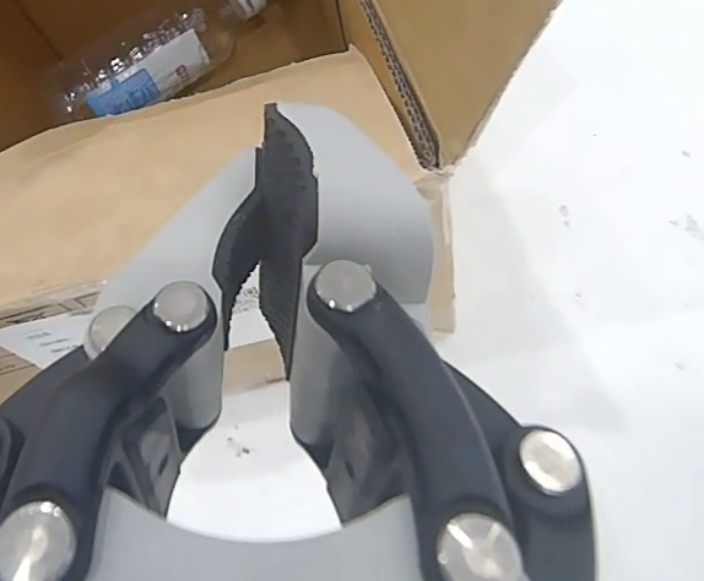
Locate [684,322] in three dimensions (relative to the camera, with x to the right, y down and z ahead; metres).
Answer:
(0.161, 0.015, 0.314)

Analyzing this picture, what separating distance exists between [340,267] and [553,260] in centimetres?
27.0

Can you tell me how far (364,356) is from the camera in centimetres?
8.3

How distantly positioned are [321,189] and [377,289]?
0.019 m

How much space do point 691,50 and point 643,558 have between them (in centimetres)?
28.6

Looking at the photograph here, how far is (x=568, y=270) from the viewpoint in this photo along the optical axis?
1.091ft

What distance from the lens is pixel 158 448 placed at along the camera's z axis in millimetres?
84

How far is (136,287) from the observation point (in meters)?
0.092

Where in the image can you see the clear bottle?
[152,60]

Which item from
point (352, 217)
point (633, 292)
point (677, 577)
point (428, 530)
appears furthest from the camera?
point (633, 292)

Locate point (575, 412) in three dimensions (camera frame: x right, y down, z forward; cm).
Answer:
(10.3, 5.6, 30.9)

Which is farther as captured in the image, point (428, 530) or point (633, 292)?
point (633, 292)

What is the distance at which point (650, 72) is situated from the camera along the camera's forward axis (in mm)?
366

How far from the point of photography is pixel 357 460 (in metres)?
0.091

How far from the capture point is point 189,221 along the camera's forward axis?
10.2cm

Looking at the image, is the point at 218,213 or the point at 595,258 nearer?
the point at 218,213

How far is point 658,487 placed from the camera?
0.293 metres

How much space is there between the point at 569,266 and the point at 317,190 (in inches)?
10.50
